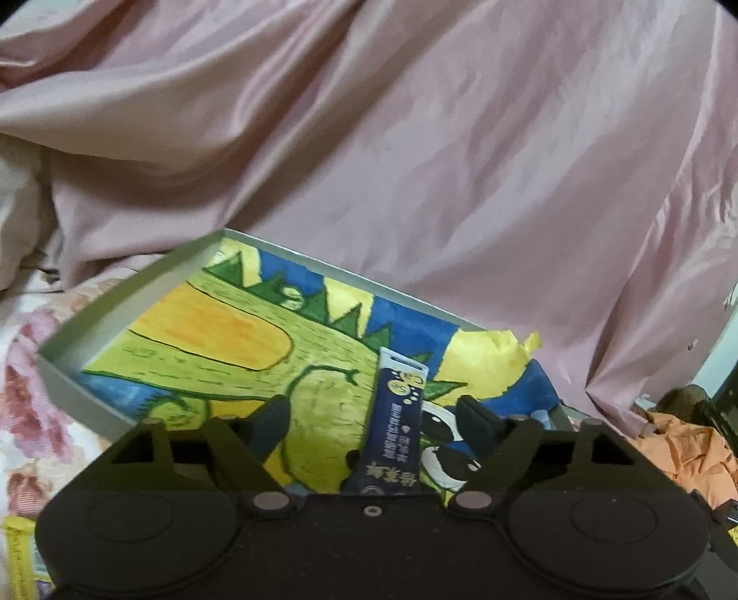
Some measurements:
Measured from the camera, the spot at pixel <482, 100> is 35cm away.
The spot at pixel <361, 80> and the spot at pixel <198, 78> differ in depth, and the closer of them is the spot at pixel <198, 78>.
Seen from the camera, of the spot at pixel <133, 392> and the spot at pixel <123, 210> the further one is the spot at pixel <123, 210>.
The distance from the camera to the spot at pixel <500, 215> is 38cm.
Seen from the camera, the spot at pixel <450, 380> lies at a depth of 31cm.
